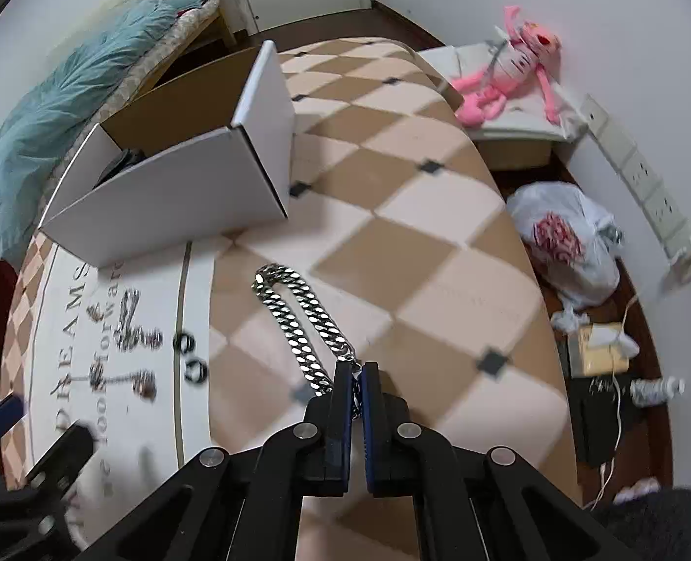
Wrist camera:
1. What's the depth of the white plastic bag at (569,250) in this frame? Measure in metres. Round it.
0.41 m
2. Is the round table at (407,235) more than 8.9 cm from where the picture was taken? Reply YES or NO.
YES
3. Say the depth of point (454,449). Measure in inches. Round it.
3 in
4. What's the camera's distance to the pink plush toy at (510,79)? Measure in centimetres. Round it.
53 cm
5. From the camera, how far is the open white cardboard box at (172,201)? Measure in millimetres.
142 mm
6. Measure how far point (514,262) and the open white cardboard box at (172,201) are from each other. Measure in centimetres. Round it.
18 cm
